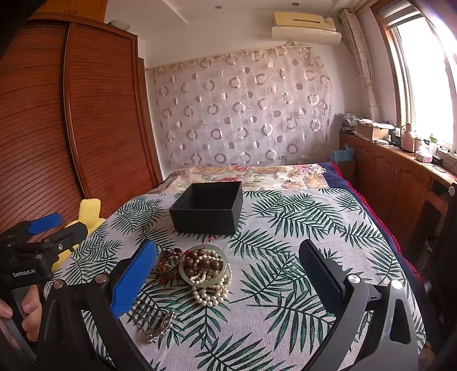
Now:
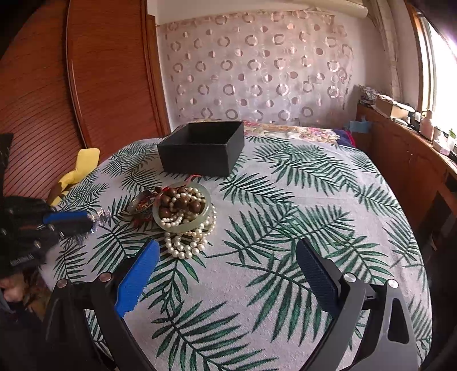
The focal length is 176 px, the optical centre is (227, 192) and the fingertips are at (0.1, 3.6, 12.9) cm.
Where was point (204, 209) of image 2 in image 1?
[223, 267]
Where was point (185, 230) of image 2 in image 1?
[210, 284]
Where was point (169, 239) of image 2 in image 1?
[196, 292]
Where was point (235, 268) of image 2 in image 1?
[253, 308]
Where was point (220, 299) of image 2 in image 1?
[246, 332]
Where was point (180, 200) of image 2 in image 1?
[202, 261]
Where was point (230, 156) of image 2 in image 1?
[235, 217]
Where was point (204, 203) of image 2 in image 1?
[221, 261]
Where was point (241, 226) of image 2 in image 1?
[253, 276]
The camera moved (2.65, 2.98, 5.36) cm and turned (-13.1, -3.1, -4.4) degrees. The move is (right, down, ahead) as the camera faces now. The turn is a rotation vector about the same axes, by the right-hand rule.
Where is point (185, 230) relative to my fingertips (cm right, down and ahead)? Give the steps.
Match in image 1: (210, 284)
Lens distortion: significant, but it mostly cancels in the depth
Without the rotation = (210, 284) rotated by (13.1, 3.1, 4.4) degrees = (216, 236)
Parallax in x = 216 - 185 = 31 px
Pixels from centre = 216 - 227 = -11 px
Depth = (focal length * move right - pixels from centre * move ahead) / parallax = (176 * 2.65 - (-11) * 5.36) / 31 = (466.4 - (-58.96)) / 31 = 525.36 / 31 = 16.9 cm
Right of the camera ~ -4.2 cm
Down from the camera ~ 3.8 cm
Offset = (right, down, depth) - fingertips = (-4.2, 3.8, 16.9) - (0.1, 3.6, 12.9) = (-4.3, 0.2, 4.0) cm
If I closed now, would that point be between the fingertips? no
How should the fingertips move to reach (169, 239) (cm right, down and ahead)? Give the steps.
Match in image 1: (196, 292)
Lens distortion: significant, but it mostly cancels in the depth
Without the rotation = (196, 292) rotated by (13.1, 3.1, 4.4) degrees = (203, 242)
Parallax in x = 203 - 169 = 34 px
Pixels from centre = 203 - 227 = -24 px
Depth = (focal length * move right - pixels from centre * move ahead) / parallax = (176 * 2.65 - (-24) * 5.36) / 34 = (466.4 - (-128.64)) / 34 = 595.04 / 34 = 17.5 cm
Right of the camera ~ -6.2 cm
Down from the camera ~ 4.9 cm
Offset = (right, down, depth) - fingertips = (-6.2, 4.9, 17.5) - (0.1, 3.6, 12.9) = (-6.3, 1.3, 4.6) cm
If I closed now, would that point be between the fingertips? no
